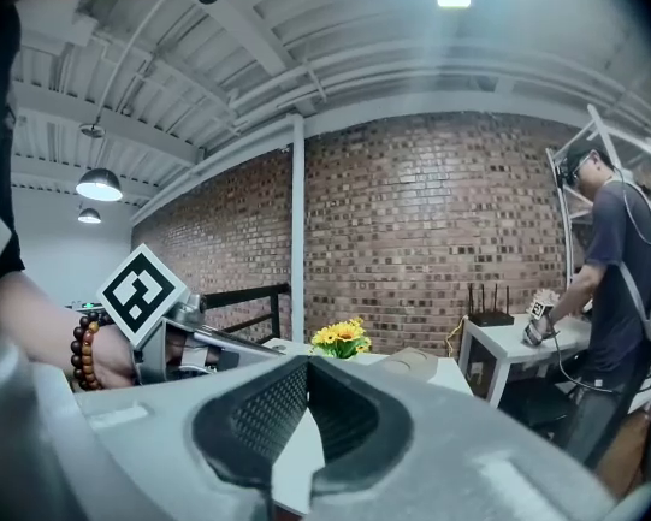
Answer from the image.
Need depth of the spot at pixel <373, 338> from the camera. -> Depth: 1.290 metres.
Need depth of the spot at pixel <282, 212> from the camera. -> Depth: 1.593 metres.
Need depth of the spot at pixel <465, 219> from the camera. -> Depth: 1.096 metres.
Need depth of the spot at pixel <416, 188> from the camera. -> Depth: 1.217 metres.
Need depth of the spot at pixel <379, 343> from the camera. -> Depth: 1.274 metres.
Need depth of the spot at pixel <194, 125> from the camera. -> Depth: 1.632 metres.
